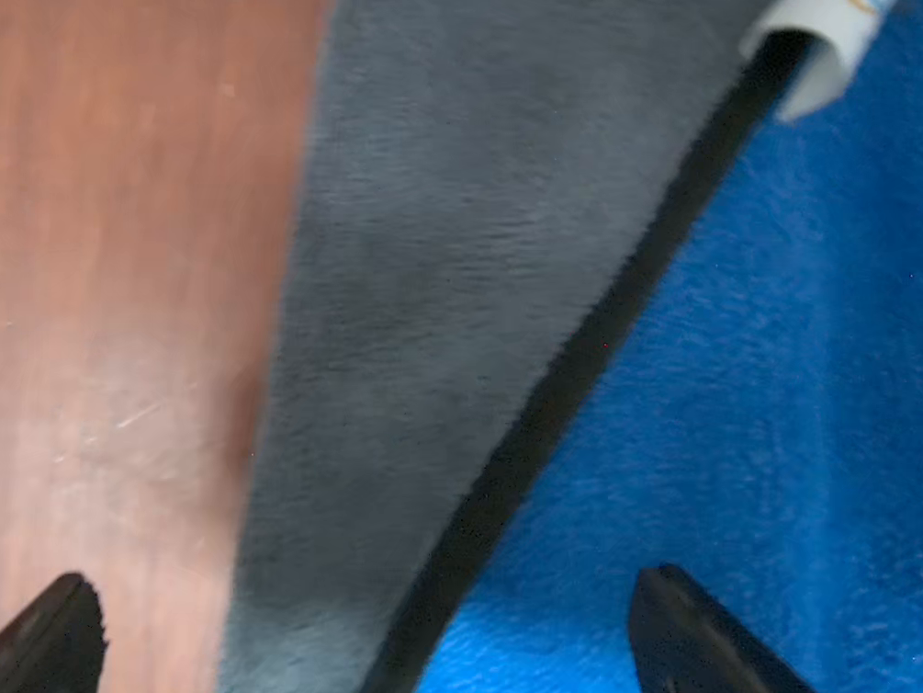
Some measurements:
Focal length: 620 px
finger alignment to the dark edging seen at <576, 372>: 0.036 m to the right / 0.017 m up.
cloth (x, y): <858, 334>
